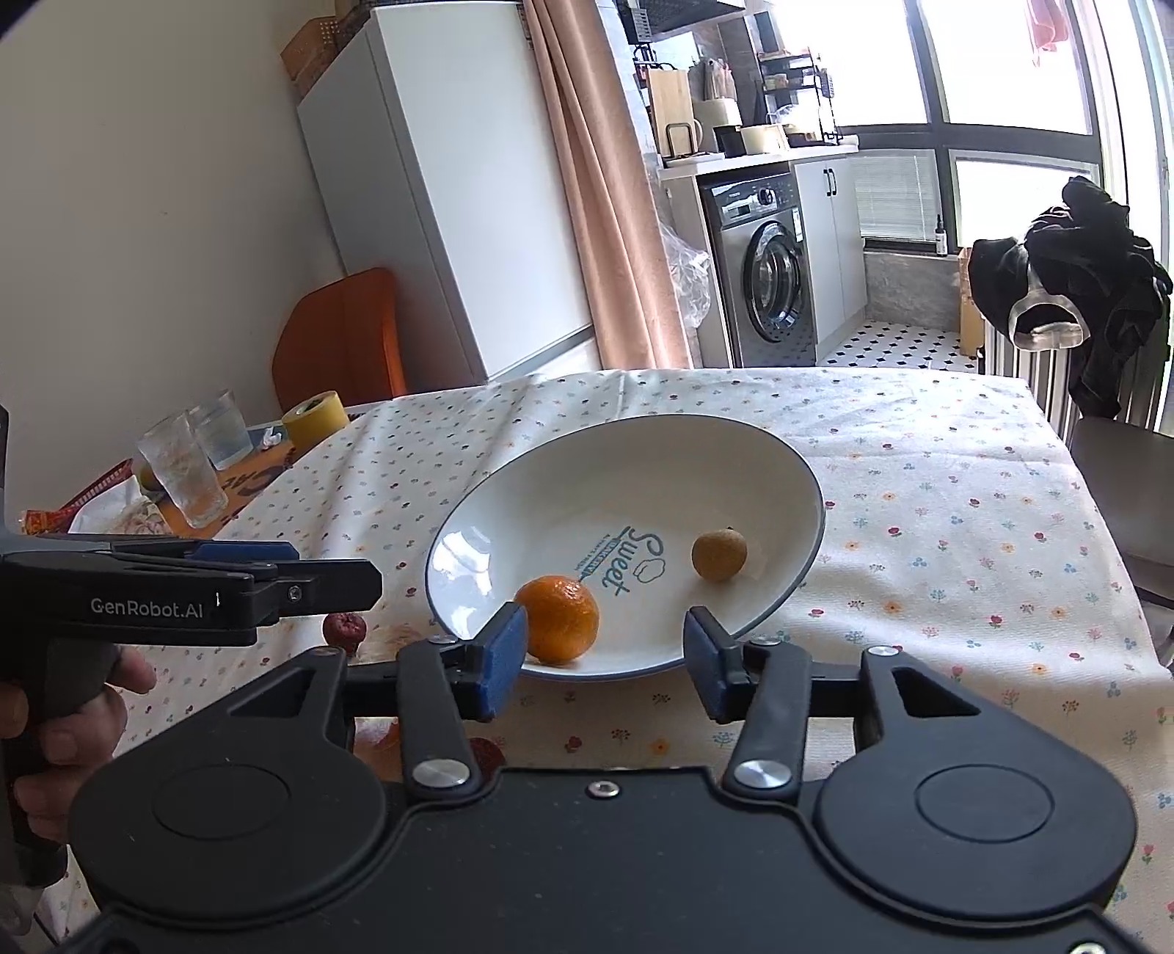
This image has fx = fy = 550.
1. Is the small brown round fruit seen at column 719, row 555 too wide for a parallel gripper with a 40 mm stroke? (Y/N)
N
2. So if the orange seen at column 560, row 607 were to go to where the white plate seen at column 609, row 505 is, what's that move in the camera's left/right, up/down and forward/back? Measure in mm.
right by 21, up by 36, forward by 128
3. What is the camera-frame offset (left/right, up/down, forward/back) of the white plate seen at column 609, row 505 relative to the small brown round fruit seen at column 719, row 555? Measure in mm.
left by 52, up by 21, forward by 83
